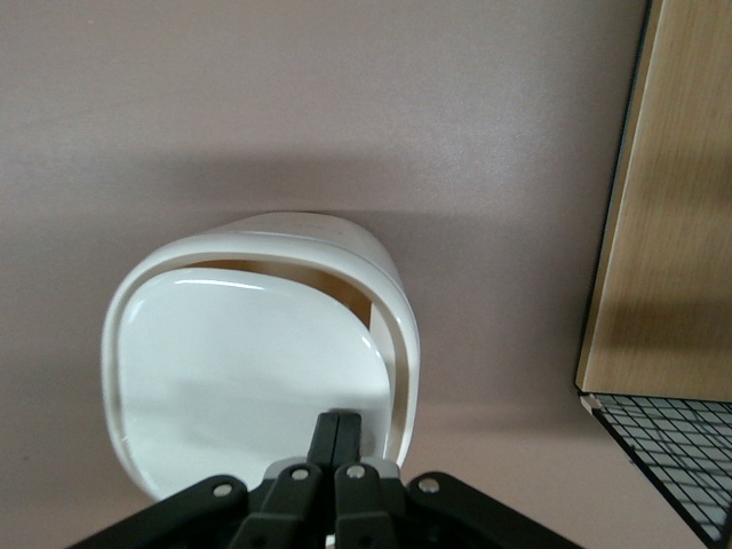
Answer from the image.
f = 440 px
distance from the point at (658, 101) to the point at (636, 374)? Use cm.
17.9 cm.
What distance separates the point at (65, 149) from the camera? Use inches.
11.4 in.
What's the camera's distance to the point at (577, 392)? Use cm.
31.7 cm.
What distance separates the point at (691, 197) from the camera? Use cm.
27.3 cm.
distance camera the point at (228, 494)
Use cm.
10.1 cm.
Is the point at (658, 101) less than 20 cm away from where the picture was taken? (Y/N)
N.
